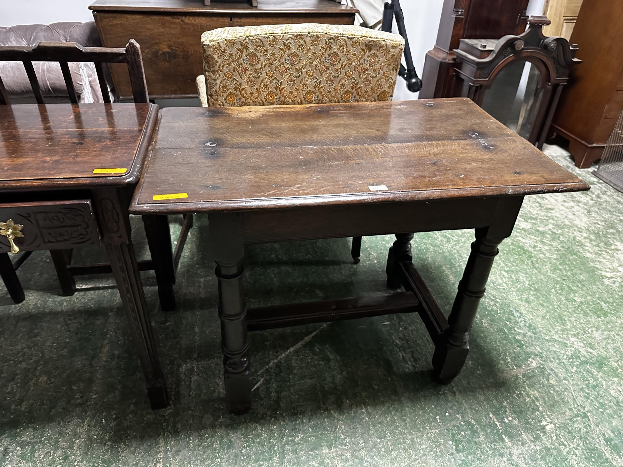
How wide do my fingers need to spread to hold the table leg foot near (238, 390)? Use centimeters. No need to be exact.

6 cm.

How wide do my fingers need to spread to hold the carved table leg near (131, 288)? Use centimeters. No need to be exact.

5 cm.

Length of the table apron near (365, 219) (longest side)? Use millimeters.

541 mm.

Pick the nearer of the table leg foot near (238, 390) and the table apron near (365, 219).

The table apron.

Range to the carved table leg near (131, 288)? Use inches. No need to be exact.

51 in.

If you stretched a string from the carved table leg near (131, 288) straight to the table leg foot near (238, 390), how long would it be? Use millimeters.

385 mm.

